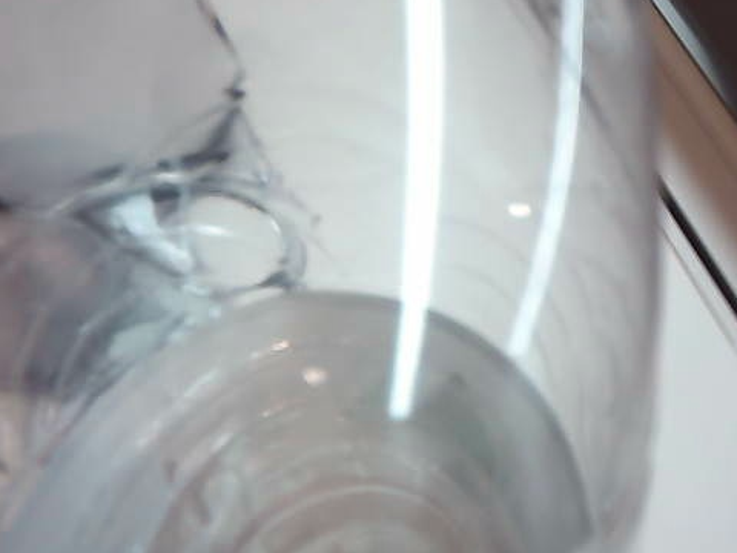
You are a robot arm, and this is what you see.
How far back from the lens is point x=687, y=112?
Somewhere near 44.6 centimetres.
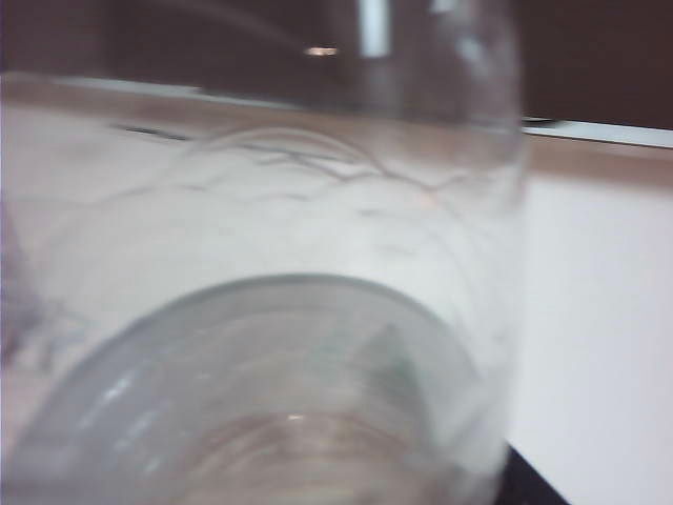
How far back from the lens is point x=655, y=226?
Somewhere near 34.6 centimetres.
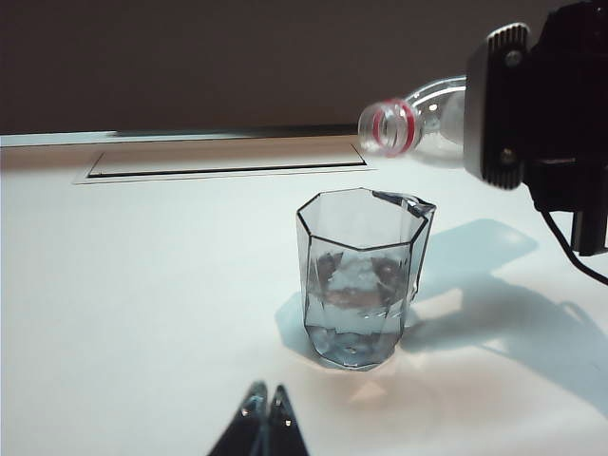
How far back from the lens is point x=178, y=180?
Somewhere near 57.0 centimetres.
